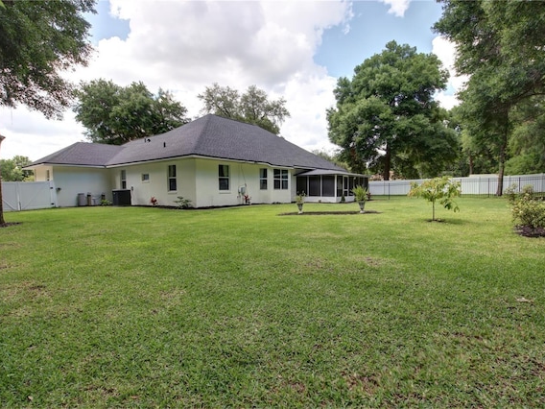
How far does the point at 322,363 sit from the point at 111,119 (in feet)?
106

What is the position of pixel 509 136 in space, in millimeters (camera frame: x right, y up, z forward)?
(18881, 5381, 20922)

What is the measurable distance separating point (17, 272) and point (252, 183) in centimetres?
1276

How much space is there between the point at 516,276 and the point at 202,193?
12.3m

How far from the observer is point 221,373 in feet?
6.15

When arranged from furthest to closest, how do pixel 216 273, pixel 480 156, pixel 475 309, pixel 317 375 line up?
pixel 480 156 → pixel 216 273 → pixel 475 309 → pixel 317 375

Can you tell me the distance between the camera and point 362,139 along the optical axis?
2493cm

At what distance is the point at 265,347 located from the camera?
2139 millimetres

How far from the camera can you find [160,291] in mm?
3261

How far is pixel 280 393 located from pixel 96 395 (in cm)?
114

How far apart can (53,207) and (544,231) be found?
2181 centimetres

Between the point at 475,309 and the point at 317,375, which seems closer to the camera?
the point at 317,375

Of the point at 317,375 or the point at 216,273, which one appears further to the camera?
the point at 216,273

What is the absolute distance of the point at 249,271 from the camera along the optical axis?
3.87 m

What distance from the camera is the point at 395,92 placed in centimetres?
2491

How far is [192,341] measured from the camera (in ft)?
7.37

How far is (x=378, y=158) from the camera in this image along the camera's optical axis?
28.7 metres

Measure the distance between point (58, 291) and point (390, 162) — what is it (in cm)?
3019

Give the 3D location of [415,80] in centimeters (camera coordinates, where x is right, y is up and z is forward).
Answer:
(1304, 1128, 2424)

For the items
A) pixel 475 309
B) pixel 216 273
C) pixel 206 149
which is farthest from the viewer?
pixel 206 149

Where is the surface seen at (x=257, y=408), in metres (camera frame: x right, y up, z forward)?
(-0.08, -1.19, 1.59)

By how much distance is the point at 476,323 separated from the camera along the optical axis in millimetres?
2362

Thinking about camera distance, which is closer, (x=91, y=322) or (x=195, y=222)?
(x=91, y=322)
